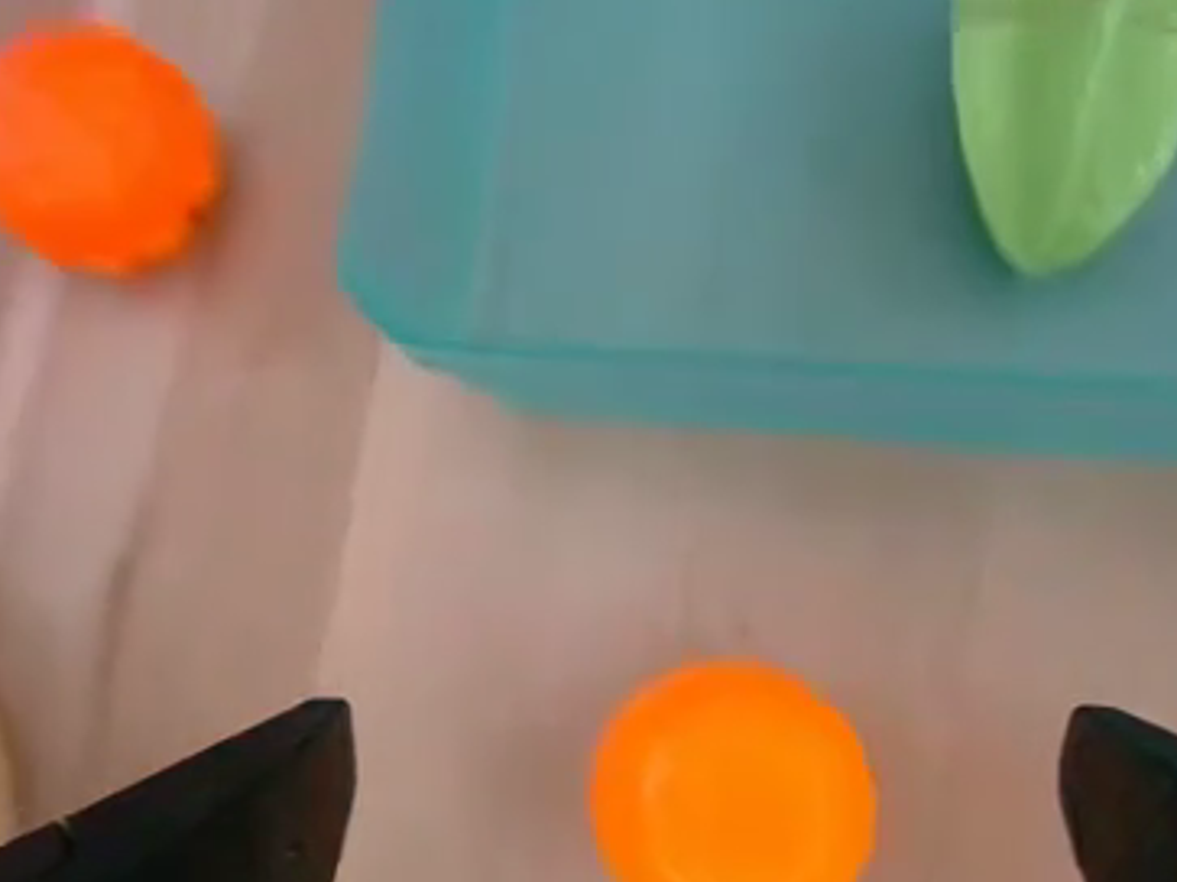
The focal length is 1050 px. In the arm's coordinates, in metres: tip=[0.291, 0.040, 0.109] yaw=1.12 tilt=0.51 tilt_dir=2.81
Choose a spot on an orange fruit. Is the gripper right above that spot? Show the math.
Orange fruit: pixel (731, 799)
Going straight down, the gripper lands at: (696, 752)
Gap right in the picture ~ 0.006 m
Gap up in the picture ~ -0.008 m
Picture right, in the arm's axes = (cos(yaw), sin(yaw)) = (cos(1.12), sin(1.12)) = (0.436, 0.900)
Picture up, in the arm's axes = (-sin(yaw), cos(yaw)) = (-0.900, 0.436)
Move = gap right * picture right + gap up * picture up = 0.006 * (0.436, 0.900) + (-0.008) * (-0.900, 0.436) = (0.010, 0.002) m
Target = tip + move = (0.291, 0.040) + (0.010, 0.002) = (0.301, 0.042) m
Distance to move = sqrt(0.010**2 + 0.002**2) = 0.010 m
Lined up (within 0.02 m)? 0.010 < 0.02, so yes
